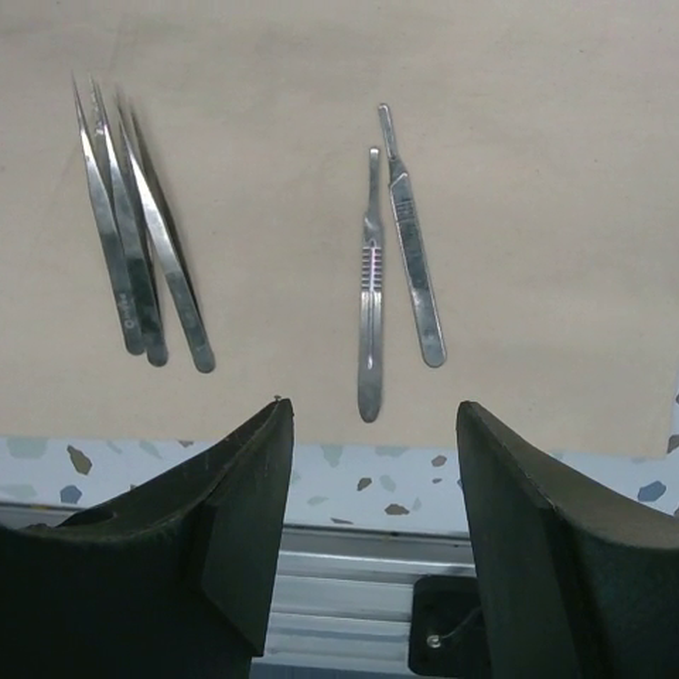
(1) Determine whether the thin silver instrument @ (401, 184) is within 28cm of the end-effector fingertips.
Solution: yes
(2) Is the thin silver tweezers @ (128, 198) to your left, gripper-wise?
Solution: yes
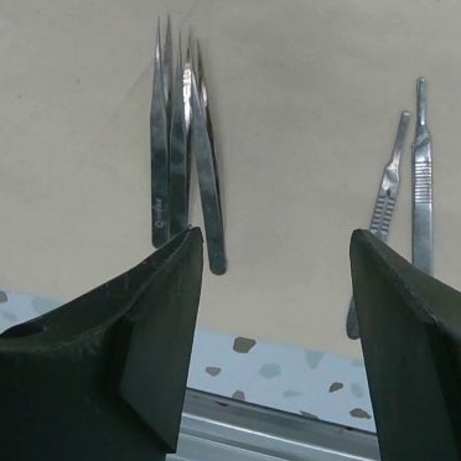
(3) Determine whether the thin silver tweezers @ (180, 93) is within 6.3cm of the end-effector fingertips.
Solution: no
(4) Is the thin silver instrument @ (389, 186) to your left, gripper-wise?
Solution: no
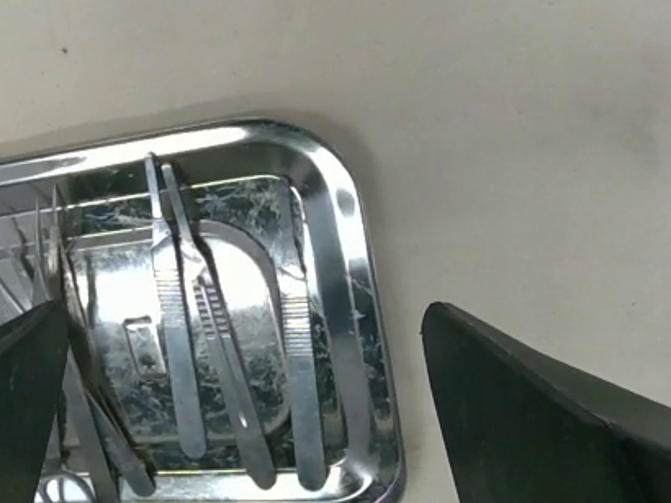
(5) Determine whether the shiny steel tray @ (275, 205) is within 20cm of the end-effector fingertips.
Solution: yes
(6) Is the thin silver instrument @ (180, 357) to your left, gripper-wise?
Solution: yes
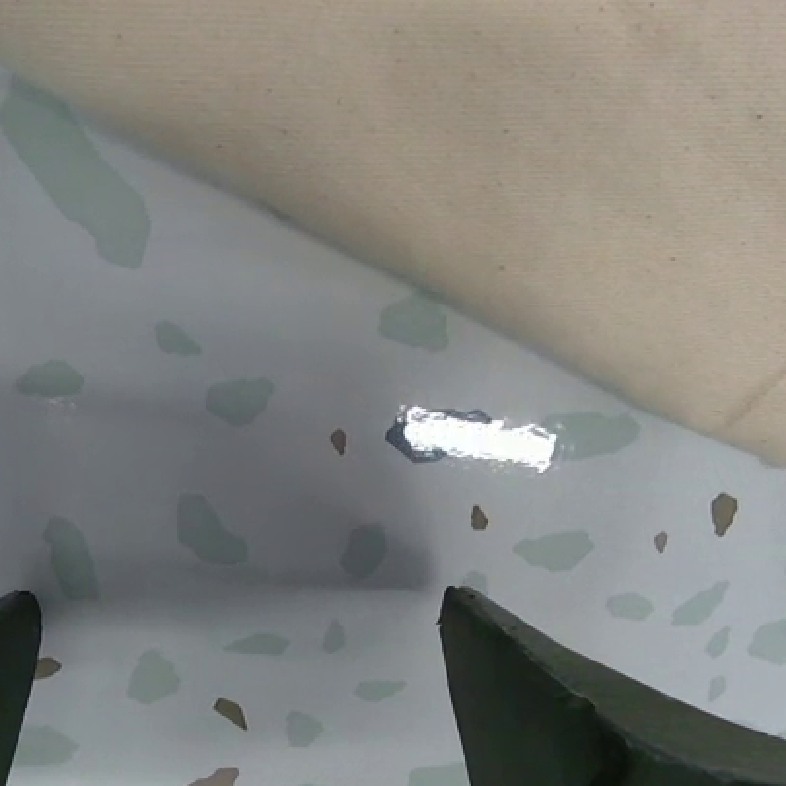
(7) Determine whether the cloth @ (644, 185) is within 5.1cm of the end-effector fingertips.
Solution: no
